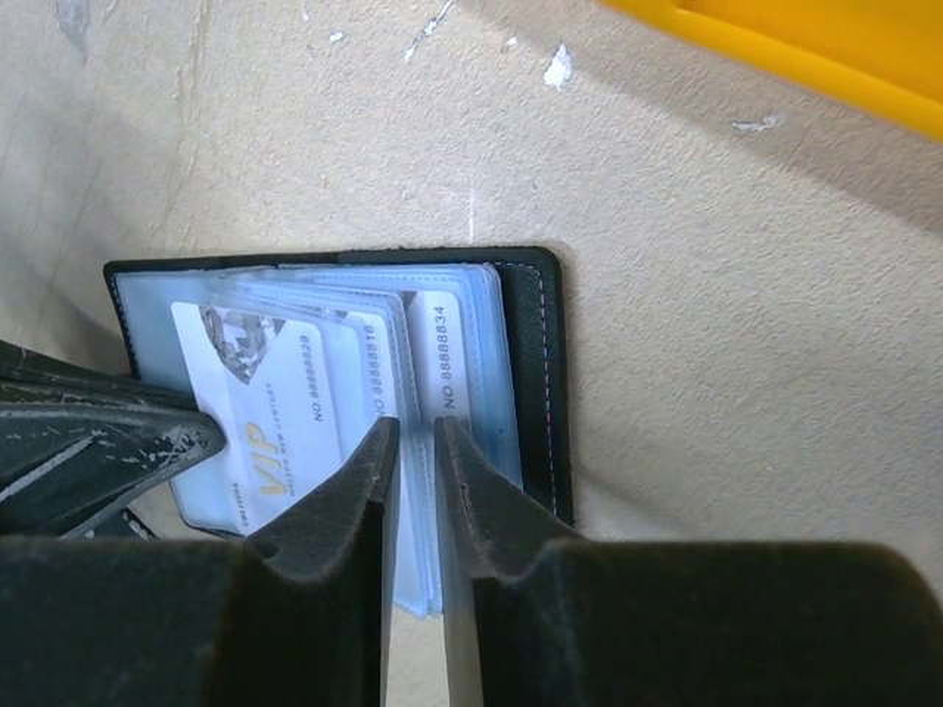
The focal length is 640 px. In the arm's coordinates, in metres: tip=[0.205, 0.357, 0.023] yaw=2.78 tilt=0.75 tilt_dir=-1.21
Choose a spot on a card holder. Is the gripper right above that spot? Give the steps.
Card holder: at (528, 265)
Going straight down, the gripper lands at: (429, 420)
Error right in the image ≈ 0.021 m
Error up in the image ≈ 0.040 m
Image right, in the arm's axes = (cos(yaw), sin(yaw)) = (cos(2.78), sin(2.78)) = (-0.935, 0.354)
Image up, in the arm's axes = (-sin(yaw), cos(yaw)) = (-0.354, -0.935)
Move = error right × image right + error up × image up = 0.021 × (-0.935, 0.354) + 0.040 × (-0.354, -0.935) = (-0.034, -0.030) m
Target = tip + move = (0.205, 0.357) + (-0.034, -0.030) = (0.171, 0.327) m
Distance to move = √((-0.034)² + (-0.030)²) = 0.045 m
Lined up (within 0.02 m)? 0.045 ≥ 0.02, so no
